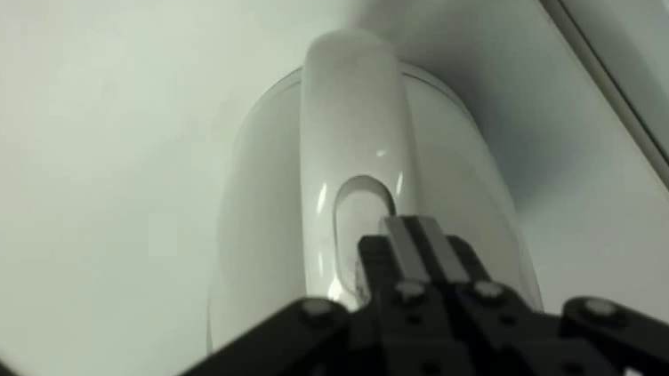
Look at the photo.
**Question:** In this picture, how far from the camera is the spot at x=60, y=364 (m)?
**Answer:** 0.487 m.

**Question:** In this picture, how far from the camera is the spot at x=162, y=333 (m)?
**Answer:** 0.474 m.

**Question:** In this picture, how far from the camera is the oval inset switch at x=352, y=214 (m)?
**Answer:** 0.178 m.

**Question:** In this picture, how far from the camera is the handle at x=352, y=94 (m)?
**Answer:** 0.197 m.

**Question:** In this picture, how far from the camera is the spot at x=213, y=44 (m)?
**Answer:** 0.385 m.

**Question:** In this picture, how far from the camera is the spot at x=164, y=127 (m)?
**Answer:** 0.407 m.

